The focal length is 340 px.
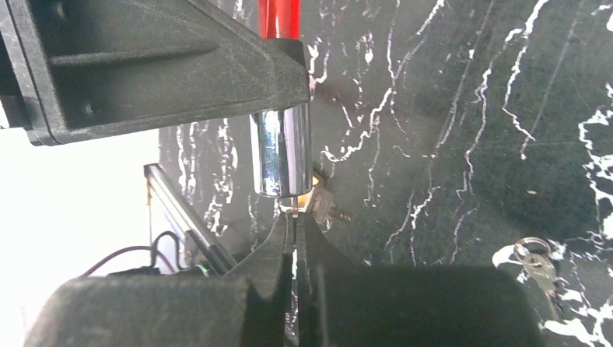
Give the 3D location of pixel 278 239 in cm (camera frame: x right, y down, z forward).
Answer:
(-0.9, 2.1, 10.6)

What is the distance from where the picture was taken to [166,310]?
0.03m

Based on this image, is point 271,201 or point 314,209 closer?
point 314,209

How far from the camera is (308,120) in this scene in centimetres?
13.3

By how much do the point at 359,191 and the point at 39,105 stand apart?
197 millimetres

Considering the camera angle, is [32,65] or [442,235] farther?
[442,235]

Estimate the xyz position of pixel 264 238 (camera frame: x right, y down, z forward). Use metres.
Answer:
(-0.047, 0.071, 0.369)

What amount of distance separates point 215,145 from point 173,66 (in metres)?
0.32

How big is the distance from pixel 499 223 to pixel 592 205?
0.04 metres

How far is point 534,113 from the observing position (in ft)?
0.52

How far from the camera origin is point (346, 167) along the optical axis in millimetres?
258

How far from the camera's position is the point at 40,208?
598 mm

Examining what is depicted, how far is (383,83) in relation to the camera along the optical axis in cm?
22.1

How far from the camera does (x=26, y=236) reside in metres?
0.60

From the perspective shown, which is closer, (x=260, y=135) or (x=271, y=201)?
(x=260, y=135)

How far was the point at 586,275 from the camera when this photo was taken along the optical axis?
153 millimetres

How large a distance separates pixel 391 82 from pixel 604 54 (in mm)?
104
